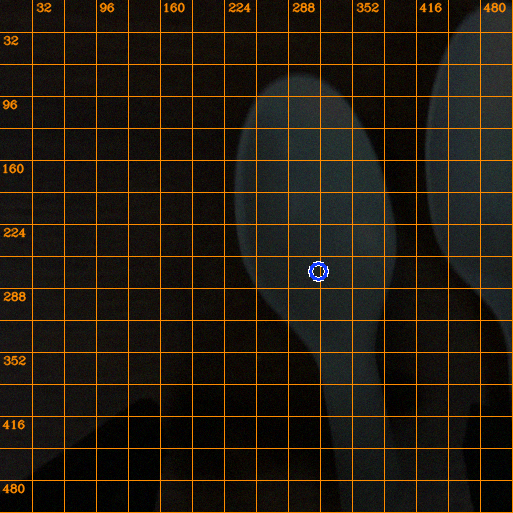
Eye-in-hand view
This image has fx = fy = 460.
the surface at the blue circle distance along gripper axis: 1.2cm.
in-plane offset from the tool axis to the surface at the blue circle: Right 0.1cm / up 2.9cm.
